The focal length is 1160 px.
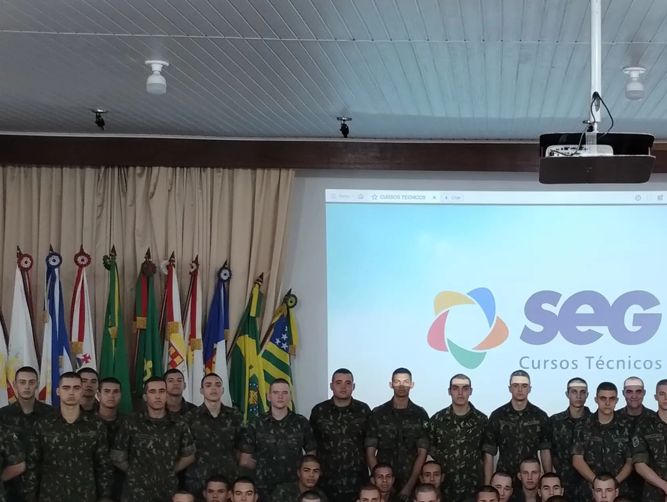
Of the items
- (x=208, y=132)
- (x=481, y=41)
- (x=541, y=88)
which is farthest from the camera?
(x=208, y=132)

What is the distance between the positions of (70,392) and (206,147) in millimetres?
2649

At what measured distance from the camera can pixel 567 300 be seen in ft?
31.0

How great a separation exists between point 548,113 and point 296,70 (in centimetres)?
214

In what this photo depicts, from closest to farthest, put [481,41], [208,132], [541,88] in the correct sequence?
[481,41], [541,88], [208,132]

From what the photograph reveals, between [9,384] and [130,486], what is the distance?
1963mm

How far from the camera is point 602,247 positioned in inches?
372

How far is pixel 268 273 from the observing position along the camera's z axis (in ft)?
31.8

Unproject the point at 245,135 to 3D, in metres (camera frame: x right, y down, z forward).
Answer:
(-0.68, -0.91, 9.56)

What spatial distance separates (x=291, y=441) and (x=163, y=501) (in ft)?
3.03

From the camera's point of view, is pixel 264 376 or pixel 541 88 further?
pixel 264 376

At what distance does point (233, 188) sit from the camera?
9.83 meters

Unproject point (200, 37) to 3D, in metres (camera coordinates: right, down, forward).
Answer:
(-0.66, -1.08, 6.17)

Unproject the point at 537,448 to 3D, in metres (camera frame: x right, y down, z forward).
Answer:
(1.43, 1.38, 7.97)

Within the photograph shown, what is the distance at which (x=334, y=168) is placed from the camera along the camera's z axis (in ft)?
32.1

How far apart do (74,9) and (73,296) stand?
4357mm

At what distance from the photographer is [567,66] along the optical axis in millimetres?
6588

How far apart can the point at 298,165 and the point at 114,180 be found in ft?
4.95

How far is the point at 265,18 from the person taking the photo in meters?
5.72

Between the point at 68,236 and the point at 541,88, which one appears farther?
the point at 68,236

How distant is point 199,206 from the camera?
981 centimetres

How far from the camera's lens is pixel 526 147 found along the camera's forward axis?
9.52 metres

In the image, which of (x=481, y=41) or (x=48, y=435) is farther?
(x=48, y=435)
